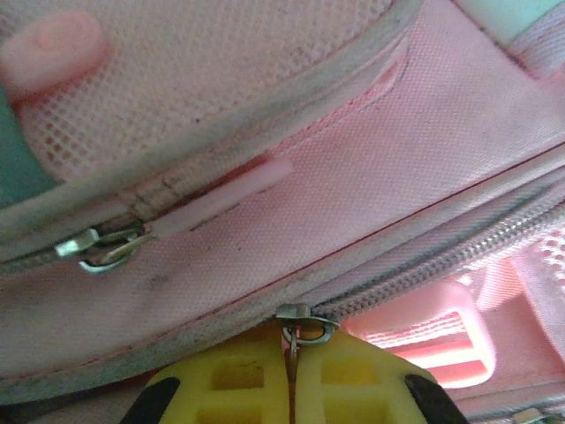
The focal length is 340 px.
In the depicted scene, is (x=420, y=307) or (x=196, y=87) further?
(x=420, y=307)

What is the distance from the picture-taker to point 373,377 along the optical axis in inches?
2.60

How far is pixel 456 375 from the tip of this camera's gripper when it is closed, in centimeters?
5.0

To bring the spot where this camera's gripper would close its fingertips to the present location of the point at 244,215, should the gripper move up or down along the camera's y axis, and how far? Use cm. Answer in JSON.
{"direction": "up", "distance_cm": 3.4}

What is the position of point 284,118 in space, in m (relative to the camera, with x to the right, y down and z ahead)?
(0.000, -0.018, 0.068)

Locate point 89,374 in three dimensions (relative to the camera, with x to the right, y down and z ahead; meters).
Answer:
(-0.041, 0.034, 0.071)

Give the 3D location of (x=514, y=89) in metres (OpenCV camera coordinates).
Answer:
(0.054, -0.029, 0.080)

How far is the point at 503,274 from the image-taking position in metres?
0.099

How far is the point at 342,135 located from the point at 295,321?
0.042m

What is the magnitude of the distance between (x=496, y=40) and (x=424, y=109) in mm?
31

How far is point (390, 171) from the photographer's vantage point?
0.074m

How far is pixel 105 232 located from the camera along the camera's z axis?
67mm

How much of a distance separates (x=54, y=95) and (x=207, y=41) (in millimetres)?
31

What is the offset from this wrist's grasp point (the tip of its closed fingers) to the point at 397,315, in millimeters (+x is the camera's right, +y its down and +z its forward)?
(30, -5, 2)

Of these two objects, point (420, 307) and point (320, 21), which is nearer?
point (320, 21)

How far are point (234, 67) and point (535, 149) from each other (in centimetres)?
6.8

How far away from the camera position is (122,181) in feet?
0.205

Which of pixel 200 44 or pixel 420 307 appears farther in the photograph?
pixel 420 307

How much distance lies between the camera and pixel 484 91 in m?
0.079

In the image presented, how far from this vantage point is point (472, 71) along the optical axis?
0.262 ft

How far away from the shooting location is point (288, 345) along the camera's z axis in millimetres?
76

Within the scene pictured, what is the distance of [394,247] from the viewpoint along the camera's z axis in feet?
0.248

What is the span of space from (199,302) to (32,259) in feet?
0.105

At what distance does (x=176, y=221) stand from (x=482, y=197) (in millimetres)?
65

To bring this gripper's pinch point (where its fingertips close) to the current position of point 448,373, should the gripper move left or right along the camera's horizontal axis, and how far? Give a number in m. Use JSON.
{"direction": "right", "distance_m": 0.046}
